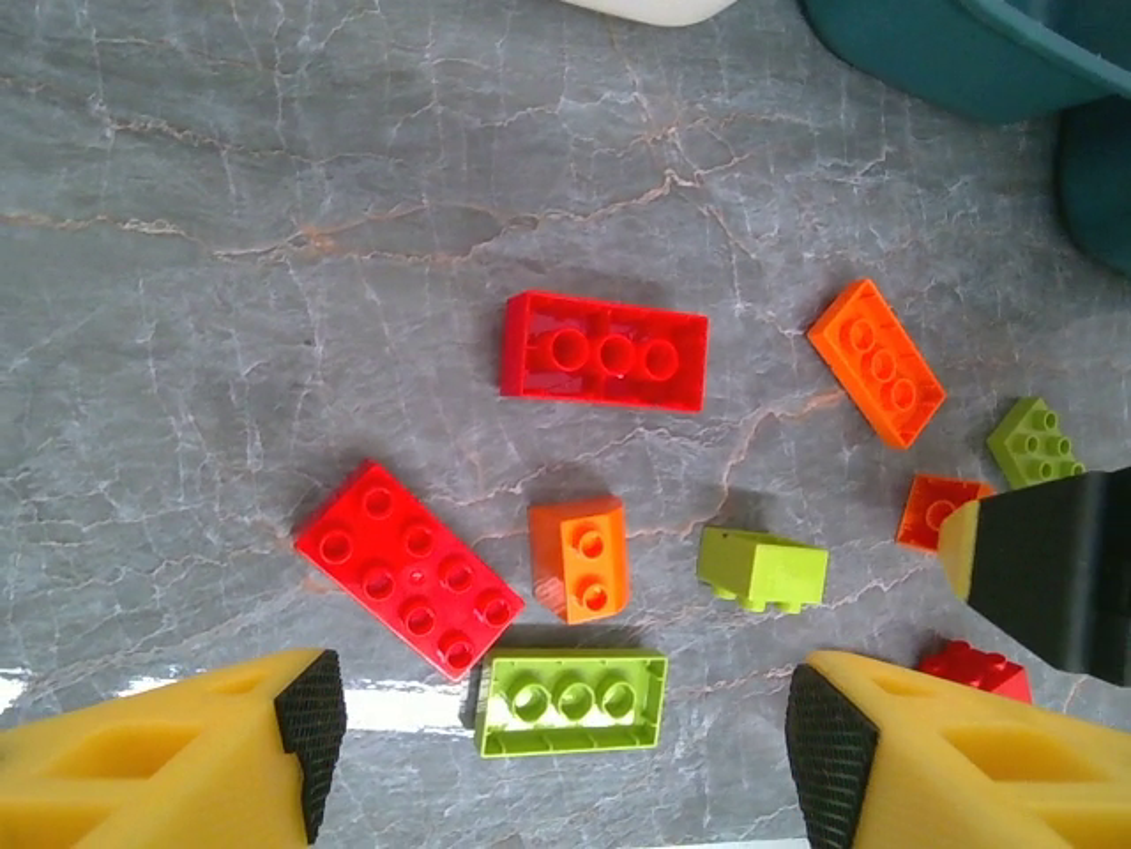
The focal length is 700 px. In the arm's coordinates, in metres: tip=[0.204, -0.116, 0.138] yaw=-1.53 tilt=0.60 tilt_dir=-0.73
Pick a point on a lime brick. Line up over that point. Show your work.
Lime brick: at (575, 699)
Where the gripper would land: (400, 539)
Offset right in the image ~ 0.059 m
Offset up in the image ~ -0.062 m
Image right, in the arm's axes = (cos(yaw), sin(yaw)) = (cos(-1.53), sin(-1.53)) = (0.041, -0.999)
Image up, in the arm's axes = (-sin(yaw), cos(yaw)) = (0.999, 0.041)
Move = offset right * image right + offset up * image up = 0.059 * (0.041, -0.999) + (-0.062) * (0.999, 0.041) = (-0.060, -0.061) m
Goal = tip + move = (0.204, -0.116) + (-0.060, -0.061) = (0.144, -0.177) m
Length of the move = sqrt((-0.060)**2 + (-0.061)**2) = 0.086 m
Already lined up (within 0.02 m)? 0.086 >= 0.02, so no
